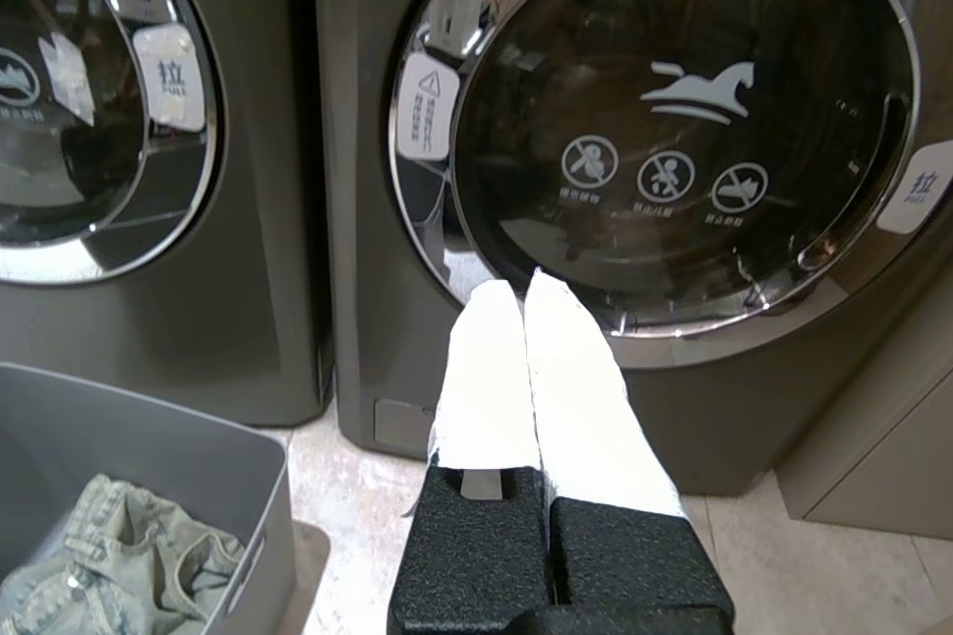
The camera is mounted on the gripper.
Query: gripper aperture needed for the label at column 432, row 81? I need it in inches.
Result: 2.0 inches.
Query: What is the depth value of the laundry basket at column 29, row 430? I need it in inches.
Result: 29.1 inches.
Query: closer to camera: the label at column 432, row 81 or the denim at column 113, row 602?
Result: The label.
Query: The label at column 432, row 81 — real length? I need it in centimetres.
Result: 9.4 centimetres.
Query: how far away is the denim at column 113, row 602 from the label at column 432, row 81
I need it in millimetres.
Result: 672 millimetres.
